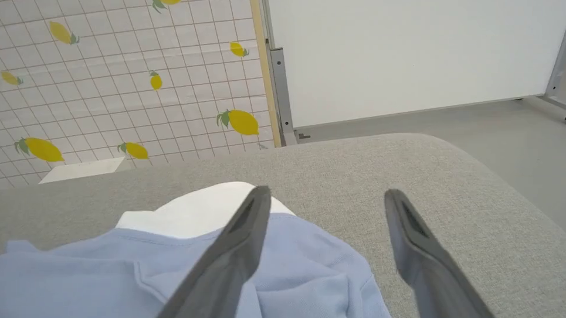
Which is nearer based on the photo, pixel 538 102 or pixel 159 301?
pixel 159 301

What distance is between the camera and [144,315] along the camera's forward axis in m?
0.20

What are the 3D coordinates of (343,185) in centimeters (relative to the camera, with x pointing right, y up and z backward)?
(6.9, -3.1, -32.0)

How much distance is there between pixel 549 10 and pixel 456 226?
3.813 feet

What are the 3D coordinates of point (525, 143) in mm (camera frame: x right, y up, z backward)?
(813, 53, -872)

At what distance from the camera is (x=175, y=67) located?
2.572 ft

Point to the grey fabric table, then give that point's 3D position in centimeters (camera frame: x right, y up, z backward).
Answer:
[500, 241], at (19.9, -7.6, -23.8)

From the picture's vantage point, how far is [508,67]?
1.00 metres

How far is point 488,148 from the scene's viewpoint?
2.905 ft

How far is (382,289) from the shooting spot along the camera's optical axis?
20.5 cm

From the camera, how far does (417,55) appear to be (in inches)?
38.08

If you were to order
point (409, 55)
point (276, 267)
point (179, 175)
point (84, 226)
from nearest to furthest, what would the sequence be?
point (276, 267), point (84, 226), point (179, 175), point (409, 55)

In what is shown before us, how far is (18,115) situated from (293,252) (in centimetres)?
95.2

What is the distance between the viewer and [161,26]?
2.406 ft

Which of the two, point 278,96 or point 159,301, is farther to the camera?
point 278,96

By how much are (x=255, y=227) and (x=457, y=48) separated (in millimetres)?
1151

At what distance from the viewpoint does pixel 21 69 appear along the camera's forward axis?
766 mm

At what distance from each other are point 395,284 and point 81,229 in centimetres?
29.9
